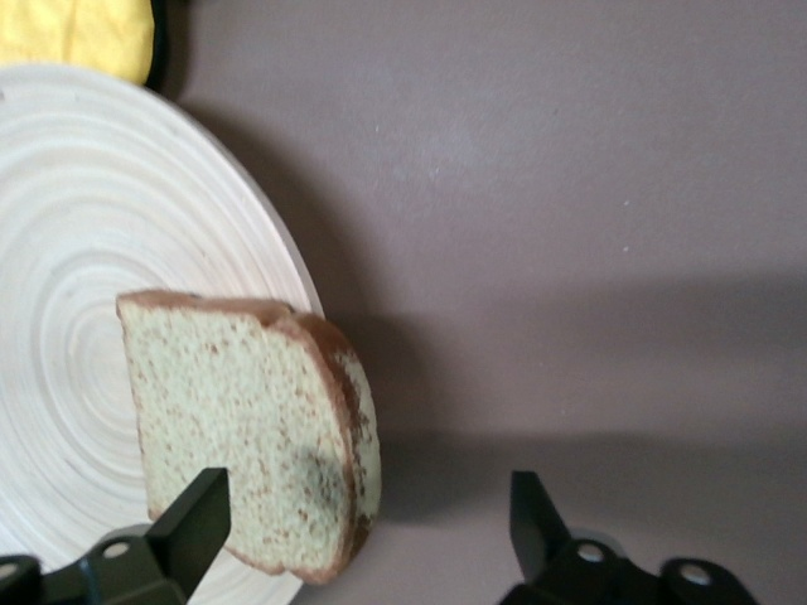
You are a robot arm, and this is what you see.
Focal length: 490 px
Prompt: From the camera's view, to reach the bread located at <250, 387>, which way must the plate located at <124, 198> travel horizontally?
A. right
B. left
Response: A

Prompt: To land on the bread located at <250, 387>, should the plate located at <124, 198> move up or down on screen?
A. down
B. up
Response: A

